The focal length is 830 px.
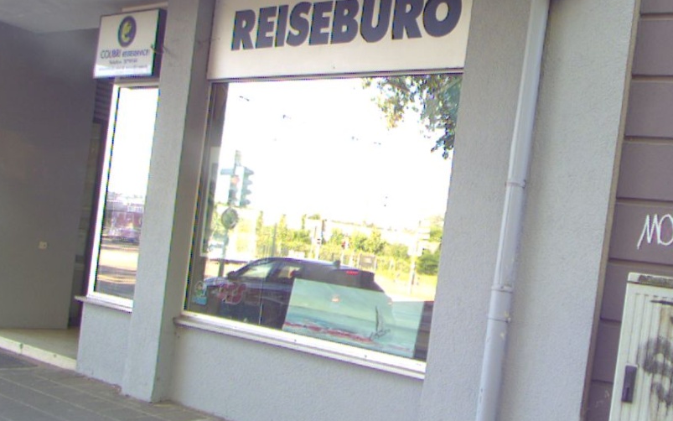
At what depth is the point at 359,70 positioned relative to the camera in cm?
569

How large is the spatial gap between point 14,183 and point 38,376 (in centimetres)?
263

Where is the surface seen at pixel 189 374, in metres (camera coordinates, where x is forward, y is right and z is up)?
(6.54, -1.13, -1.24)

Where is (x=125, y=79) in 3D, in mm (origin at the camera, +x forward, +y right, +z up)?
(7267, -1740, 1043)

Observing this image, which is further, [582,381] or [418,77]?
[418,77]

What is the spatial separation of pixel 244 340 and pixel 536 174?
2.70 m

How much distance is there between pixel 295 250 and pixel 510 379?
5972 millimetres

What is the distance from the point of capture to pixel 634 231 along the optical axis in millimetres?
4187

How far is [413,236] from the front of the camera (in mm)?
9714

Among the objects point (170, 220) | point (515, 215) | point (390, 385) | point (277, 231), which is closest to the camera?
point (515, 215)

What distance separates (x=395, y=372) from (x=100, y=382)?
3.20 metres

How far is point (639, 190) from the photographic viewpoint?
4.18m

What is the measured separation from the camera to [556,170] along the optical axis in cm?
443

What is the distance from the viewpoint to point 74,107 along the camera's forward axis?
969 centimetres

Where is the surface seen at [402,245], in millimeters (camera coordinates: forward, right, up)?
(9747, 796, -400)

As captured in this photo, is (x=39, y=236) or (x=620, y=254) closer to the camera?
(x=620, y=254)

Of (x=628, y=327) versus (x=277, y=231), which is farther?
(x=277, y=231)

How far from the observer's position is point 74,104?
9.71 m

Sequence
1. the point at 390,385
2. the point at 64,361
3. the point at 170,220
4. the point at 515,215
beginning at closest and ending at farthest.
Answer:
the point at 515,215
the point at 390,385
the point at 170,220
the point at 64,361

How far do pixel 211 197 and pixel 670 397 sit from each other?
4.03 m

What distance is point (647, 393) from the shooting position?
3.71 meters

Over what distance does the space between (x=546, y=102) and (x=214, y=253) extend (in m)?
3.04

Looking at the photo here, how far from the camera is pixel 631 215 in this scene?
13.8 ft
